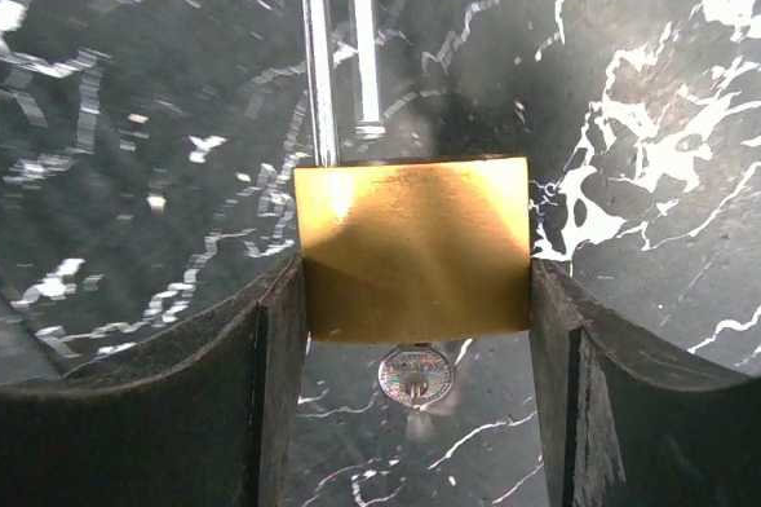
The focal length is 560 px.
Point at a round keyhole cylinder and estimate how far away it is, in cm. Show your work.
Position in the image: (416, 382)
Edge pixels: (384, 359), (448, 391)
Size in pixels = √((448 - 384)² + (391 - 359)²) = 72 px
Physical size ≈ 1.9 cm
Distance from the camera = focal length × physical size / size in pixels = 560 × 1.9 / 72 = 14.8 cm
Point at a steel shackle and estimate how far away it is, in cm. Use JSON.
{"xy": [415, 234], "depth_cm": 13.4}
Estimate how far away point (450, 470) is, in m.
0.232
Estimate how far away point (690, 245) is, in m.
0.193
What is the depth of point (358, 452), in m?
0.240
